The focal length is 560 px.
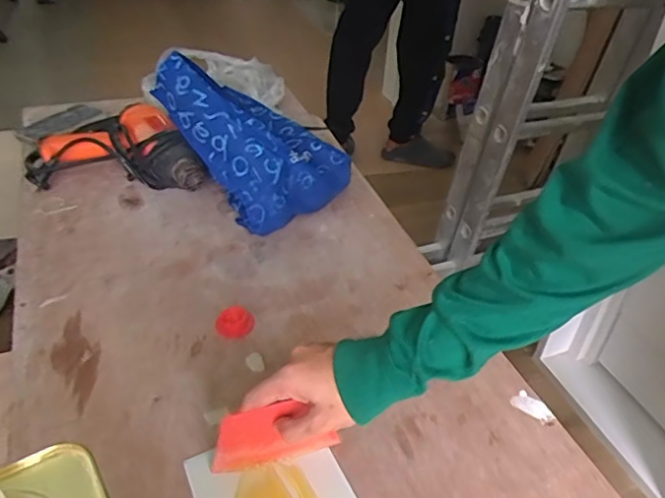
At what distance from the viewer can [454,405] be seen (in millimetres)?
564

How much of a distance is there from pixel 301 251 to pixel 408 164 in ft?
4.286

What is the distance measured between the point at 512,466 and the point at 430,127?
74.85 inches

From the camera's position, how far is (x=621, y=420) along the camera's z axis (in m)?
1.100

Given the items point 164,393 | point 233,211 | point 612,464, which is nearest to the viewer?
point 164,393

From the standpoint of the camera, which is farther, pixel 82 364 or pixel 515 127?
pixel 515 127

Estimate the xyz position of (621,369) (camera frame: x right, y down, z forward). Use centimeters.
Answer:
(60.8, 25.4, 113.7)

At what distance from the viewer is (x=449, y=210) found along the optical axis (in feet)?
4.396

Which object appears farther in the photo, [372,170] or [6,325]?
[372,170]

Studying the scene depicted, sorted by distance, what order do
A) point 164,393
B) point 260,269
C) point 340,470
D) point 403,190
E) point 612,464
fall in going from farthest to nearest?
point 403,190 > point 612,464 > point 260,269 > point 164,393 > point 340,470

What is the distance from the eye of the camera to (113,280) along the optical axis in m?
0.704

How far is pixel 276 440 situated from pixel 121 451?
0.477ft

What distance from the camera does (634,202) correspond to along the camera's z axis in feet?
1.059

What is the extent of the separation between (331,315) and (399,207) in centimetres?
114.9

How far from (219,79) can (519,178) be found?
1161 millimetres

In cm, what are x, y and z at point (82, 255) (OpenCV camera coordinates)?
(-31.9, 0.8, 73.3)

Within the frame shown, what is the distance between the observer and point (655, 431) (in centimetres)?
107.9

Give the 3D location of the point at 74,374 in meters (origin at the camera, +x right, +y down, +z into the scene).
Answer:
(-0.264, 0.129, 0.589)

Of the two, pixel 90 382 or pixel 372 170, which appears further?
pixel 372 170

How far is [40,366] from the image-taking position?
0.590 meters

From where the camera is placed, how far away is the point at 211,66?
1.050 metres

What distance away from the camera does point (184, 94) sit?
76.6cm

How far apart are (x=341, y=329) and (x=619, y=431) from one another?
774mm
